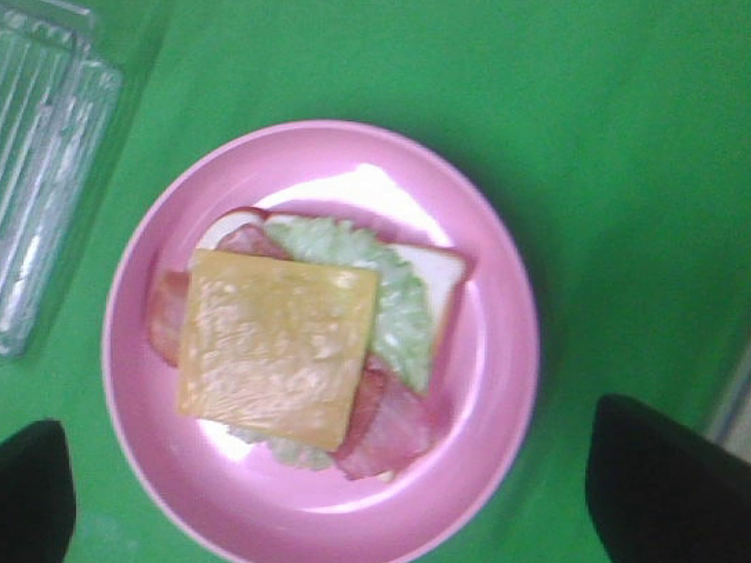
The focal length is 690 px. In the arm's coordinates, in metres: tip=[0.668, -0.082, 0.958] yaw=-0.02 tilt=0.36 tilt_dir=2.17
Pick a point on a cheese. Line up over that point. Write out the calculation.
Cheese: pixel (278, 330)
Where the gripper would land: (398, 319)
Gap right in the picture ≈ -0.054 m
Gap up in the picture ≈ -0.006 m
Picture right, in the arm's axes = (cos(yaw), sin(yaw)) = (cos(-0.02), sin(-0.02)) = (1.000, -0.020)
Picture up, in the arm's axes = (-sin(yaw), cos(yaw)) = (0.020, 1.000)
Move = gap right * picture right + gap up * picture up = -0.054 * (1.000, -0.020) + (-0.006) * (0.020, 1.000) = (-0.054, -0.005) m
New position = tip + move = (0.668, -0.082) + (-0.054, -0.005) = (0.614, -0.087) m
Distance to move = sqrt((-0.054)^2 + (-0.005)^2) = 0.054 m
Already lined up (within 0.02 m)? 0.054 >= 0.02, so no
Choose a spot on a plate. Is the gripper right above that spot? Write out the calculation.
Plate: pixel (280, 520)
Where the gripper would land: (398, 319)
Gap right in the picture ≈ -0.056 m
Gap up in the picture ≈ -0.101 m
Picture right, in the arm's axes = (cos(yaw), sin(yaw)) = (cos(-0.02), sin(-0.02)) = (1.000, -0.020)
Picture up, in the arm's axes = (-sin(yaw), cos(yaw)) = (0.020, 1.000)
Move = gap right * picture right + gap up * picture up = -0.056 * (1.000, -0.020) + (-0.101) * (0.020, 1.000) = (-0.058, -0.100) m
New position = tip + move = (0.668, -0.082) + (-0.058, -0.100) = (0.610, -0.182) m
Distance to move = sqrt((-0.058)^2 + (-0.100)^2) = 0.116 m
Lined up (within 0.02 m)? 0.116 >= 0.02, so no
